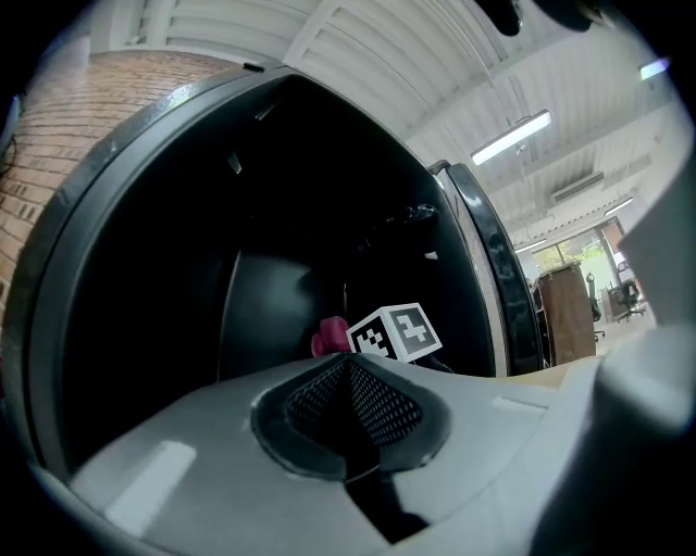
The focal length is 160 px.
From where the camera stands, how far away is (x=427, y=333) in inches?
7.19

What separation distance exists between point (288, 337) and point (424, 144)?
8.193ft

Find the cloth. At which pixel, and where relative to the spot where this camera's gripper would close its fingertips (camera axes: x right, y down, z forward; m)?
(326, 339), offset (-0.047, 0.070, 0.187)

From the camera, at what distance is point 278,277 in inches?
14.03

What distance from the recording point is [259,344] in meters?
0.288

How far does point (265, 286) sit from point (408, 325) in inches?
11.50

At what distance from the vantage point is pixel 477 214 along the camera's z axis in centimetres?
22.7

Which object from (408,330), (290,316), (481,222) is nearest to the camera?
(408,330)

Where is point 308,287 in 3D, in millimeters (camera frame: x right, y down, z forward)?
(-95, 31, 392)

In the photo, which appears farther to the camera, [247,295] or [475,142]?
[475,142]

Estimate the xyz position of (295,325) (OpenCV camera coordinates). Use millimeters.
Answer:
(-116, 113, 346)

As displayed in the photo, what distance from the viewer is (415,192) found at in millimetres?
294

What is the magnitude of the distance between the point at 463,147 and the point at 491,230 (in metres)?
2.532

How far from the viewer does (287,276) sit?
37.0 cm

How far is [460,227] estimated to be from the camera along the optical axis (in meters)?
0.244

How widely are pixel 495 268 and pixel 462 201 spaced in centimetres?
14.0

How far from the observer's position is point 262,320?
1.008 ft

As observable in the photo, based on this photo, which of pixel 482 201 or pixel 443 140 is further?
pixel 443 140
